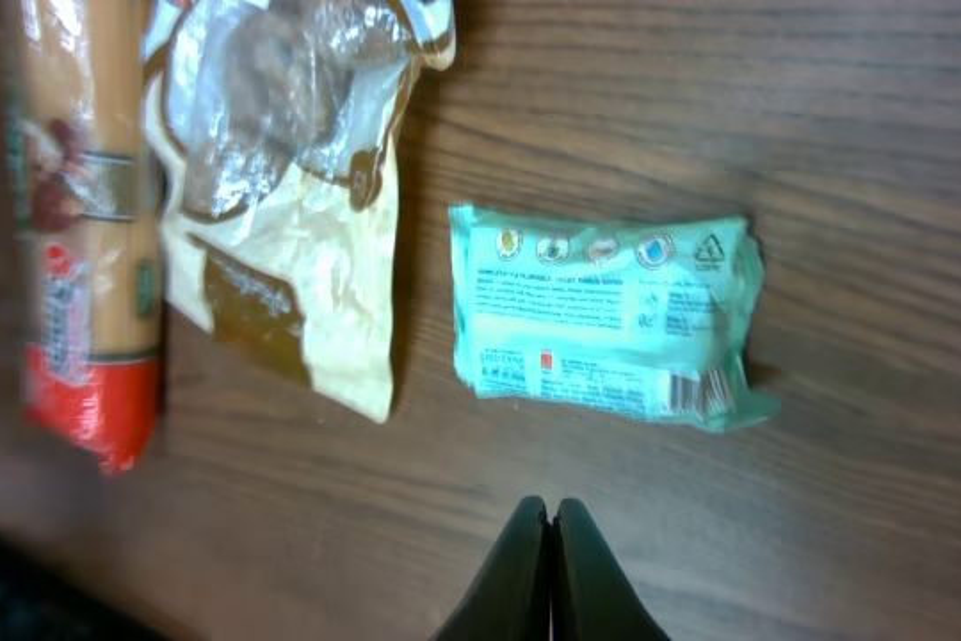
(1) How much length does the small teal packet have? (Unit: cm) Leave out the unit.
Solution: 10.9
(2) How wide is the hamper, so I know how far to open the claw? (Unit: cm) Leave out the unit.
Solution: not in view
